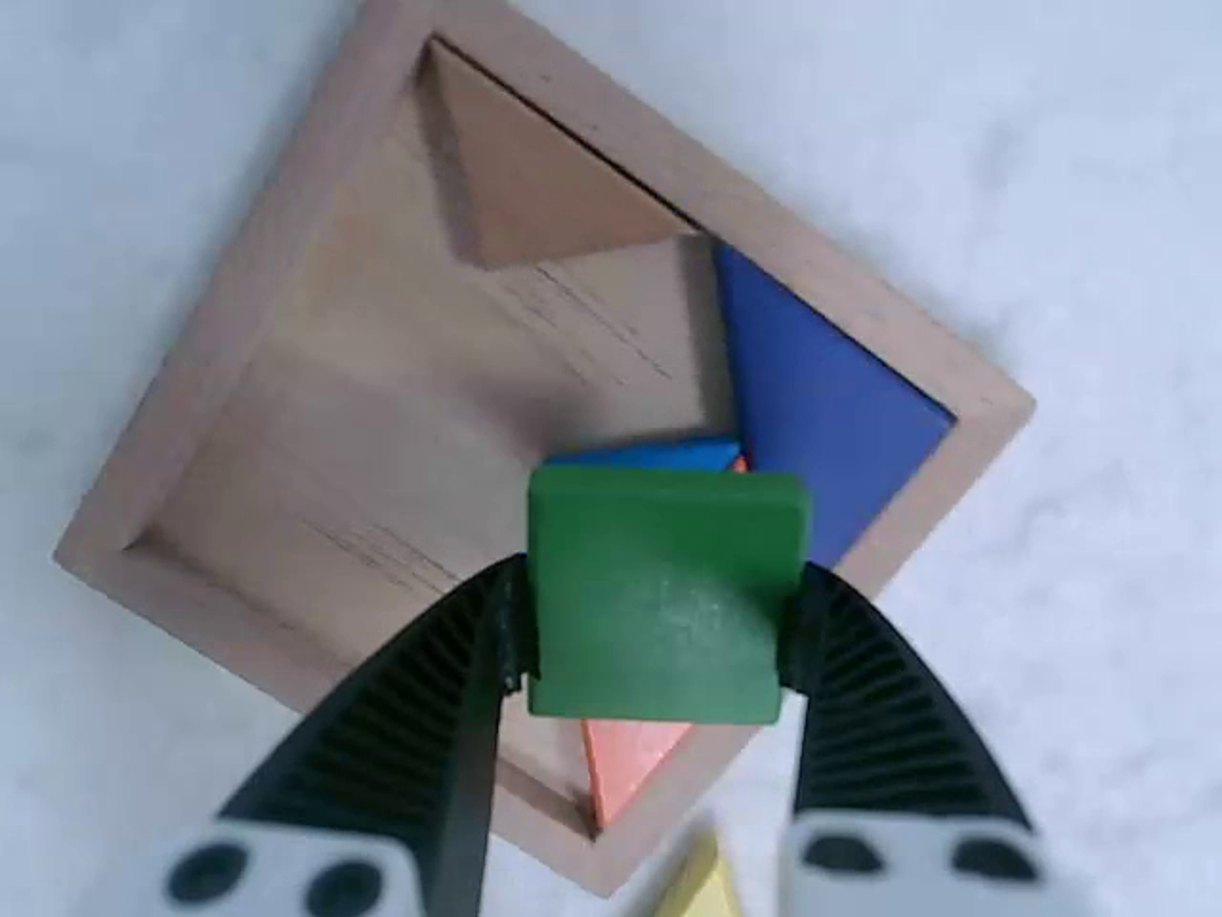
Q1. After a horizontal flip of the picture, which one should I tell a viewer is the leftmost, the plain wood triangle @ (545, 195) or the large blue triangle @ (829, 415)?
A1. The large blue triangle

Q2. Scanning the photo from top to bottom, do you reach the large blue triangle @ (829, 415) before the plain wood triangle @ (545, 195)?
A2. No

Q3. If the photo were read like a map with north at the top, which of the green square @ (663, 572) or the plain wood triangle @ (545, 195) would be further south?
A3. The green square

